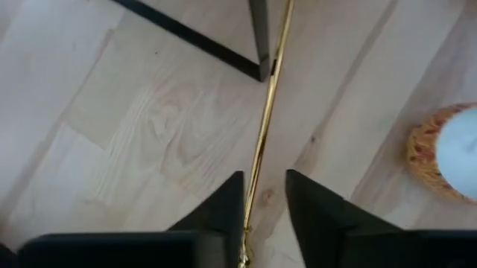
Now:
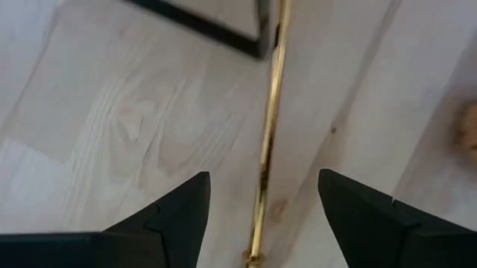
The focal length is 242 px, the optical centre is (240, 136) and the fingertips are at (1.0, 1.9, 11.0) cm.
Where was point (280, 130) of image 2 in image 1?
[270, 135]
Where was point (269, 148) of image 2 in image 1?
[261, 150]
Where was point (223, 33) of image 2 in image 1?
[234, 60]
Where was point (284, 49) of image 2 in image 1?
[278, 77]
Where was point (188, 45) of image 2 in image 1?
[207, 66]
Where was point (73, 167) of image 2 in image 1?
[111, 152]
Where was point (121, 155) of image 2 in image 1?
[149, 146]
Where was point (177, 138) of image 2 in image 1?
[193, 136]
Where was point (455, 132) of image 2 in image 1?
[402, 148]
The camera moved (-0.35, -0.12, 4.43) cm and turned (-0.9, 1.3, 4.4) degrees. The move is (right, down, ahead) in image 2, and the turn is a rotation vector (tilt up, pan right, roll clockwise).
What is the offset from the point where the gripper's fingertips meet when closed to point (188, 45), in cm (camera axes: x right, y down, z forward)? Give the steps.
In image 1: (207, 66)
Lens distortion: small
With the camera's turn undone = (207, 66) rotated by (0.9, -1.3, -4.4) degrees = (196, 65)
Disparity in y = 65 - 45 = 20 px
Pixels from centre = 65 - 136 = -71 px
Depth = (focal length * move down - pixels from centre * move ahead) / disparity = (242 * (-0.12) - (-71) * 4.43) / 20 = (-29.04 - (-314.53)) / 20 = 285.49 / 20 = 14.3 cm
Right of the camera = (x - centre x) * depth / focal length = (188 - 240) * 14.3 / 242 = -3.1 cm
Down from the camera = (y - centre y) * depth / focal length = (45 - 136) * 14.3 / 242 = -5.4 cm
Offset = (right, down, depth) - fingertips = (-3.1, -5.4, 14.3) - (1.0, 1.9, 11.0) = (-4.1, -7.3, 3.3) cm
Between the fingers? no
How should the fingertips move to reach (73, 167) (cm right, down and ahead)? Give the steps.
In image 1: (111, 152)
Lens distortion: small
With the camera's turn undone = (111, 152) rotated by (0.9, -1.3, -4.4) degrees = (106, 159)
Disparity in x = 106 - 73 = 33 px
Pixels from centre = 106 - 240 = -134 px
Depth = (focal length * move right - pixels from centre * move ahead) / disparity = (242 * (-0.35) - (-134) * 4.43) / 33 = (-84.7 - (-593.62)) / 33 = 508.92 / 33 = 15.4 cm
Right of the camera = (x - centre x) * depth / focal length = (73 - 240) * 15.4 / 242 = -10.6 cm
Down from the camera = (y - centre y) * depth / focal length = (167 - 136) * 15.4 / 242 = 2.0 cm
Offset = (right, down, depth) - fingertips = (-10.6, 2.0, 15.4) - (1.0, 1.9, 11.0) = (-11.6, 0.1, 4.4) cm
Between the fingers? no
